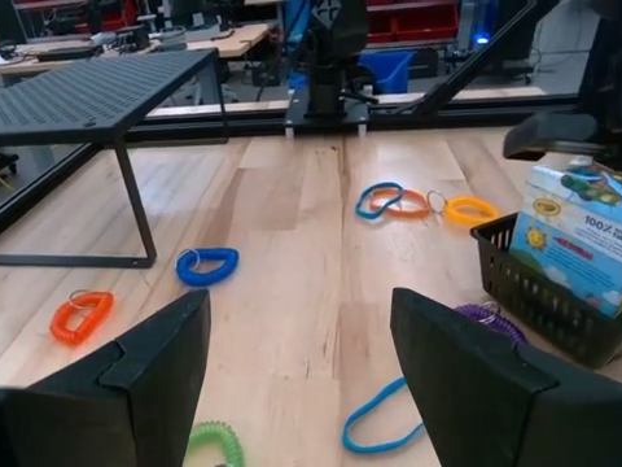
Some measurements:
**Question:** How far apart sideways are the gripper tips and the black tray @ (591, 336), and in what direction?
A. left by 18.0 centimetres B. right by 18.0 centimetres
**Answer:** B.

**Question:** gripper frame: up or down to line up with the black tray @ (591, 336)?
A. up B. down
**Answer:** B.

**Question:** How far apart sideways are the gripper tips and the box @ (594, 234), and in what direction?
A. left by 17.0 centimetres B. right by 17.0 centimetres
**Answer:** B.

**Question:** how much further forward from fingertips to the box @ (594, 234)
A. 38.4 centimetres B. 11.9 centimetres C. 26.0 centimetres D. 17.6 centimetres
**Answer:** B.

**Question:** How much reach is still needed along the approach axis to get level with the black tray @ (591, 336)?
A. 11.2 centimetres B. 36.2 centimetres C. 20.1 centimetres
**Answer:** A.

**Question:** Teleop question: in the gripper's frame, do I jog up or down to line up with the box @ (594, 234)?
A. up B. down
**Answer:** B.

